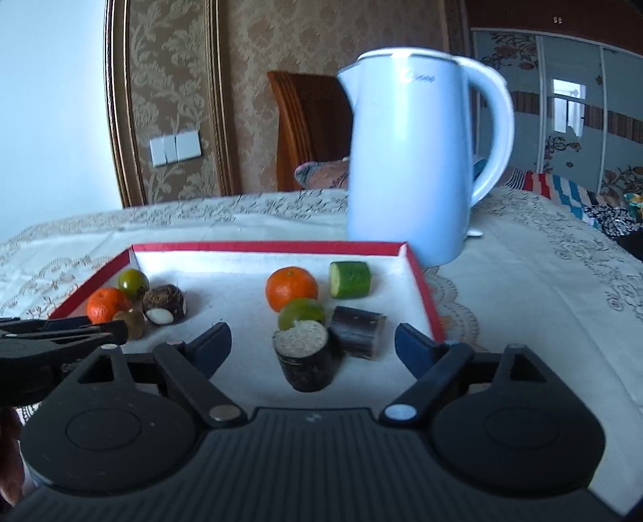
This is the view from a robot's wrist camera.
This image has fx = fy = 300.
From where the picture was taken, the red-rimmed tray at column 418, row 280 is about nine inches away.
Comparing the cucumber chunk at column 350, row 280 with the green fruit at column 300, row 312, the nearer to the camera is the green fruit.
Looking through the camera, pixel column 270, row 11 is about thirty-eight inches away.
